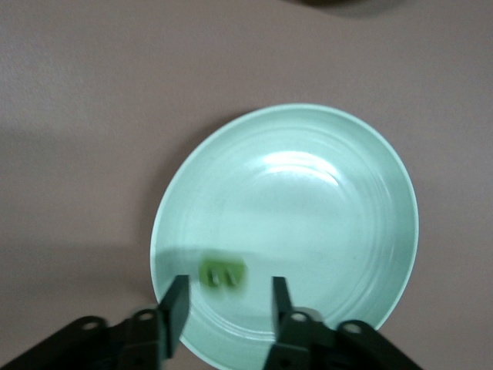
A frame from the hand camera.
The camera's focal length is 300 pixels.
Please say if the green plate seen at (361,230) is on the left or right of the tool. Right.
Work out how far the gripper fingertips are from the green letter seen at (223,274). 50 mm.
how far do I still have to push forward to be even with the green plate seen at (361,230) 75 mm.
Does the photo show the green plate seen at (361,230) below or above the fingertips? Above.
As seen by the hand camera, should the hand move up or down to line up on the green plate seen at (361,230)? Up.
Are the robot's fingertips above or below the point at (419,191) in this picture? Below.
